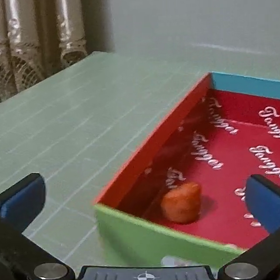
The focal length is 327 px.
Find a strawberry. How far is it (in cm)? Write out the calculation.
Position in the image: (181, 201)
Endpoints: (160, 203), (201, 203)
Apparent size = 201 − 160 = 41 px
Real size ≈ 3.1 cm
Distance = focal length × real size ÷ apparent size = 327 × 3.1 ÷ 41 = 24.7 cm
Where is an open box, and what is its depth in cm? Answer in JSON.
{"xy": [169, 238], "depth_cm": 15.9}
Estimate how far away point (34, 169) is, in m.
0.31
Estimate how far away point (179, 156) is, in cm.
30.8
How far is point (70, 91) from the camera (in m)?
0.49
